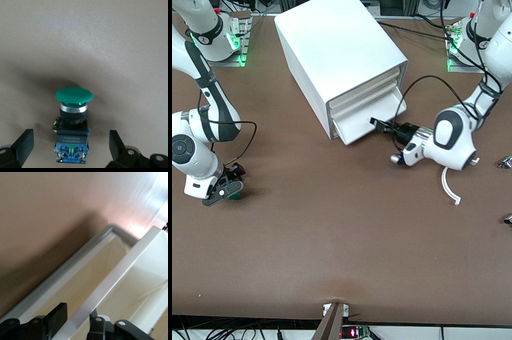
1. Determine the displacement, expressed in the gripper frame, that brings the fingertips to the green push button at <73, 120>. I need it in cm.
Should be 0.2 cm right, 2.7 cm up and 2.7 cm back.
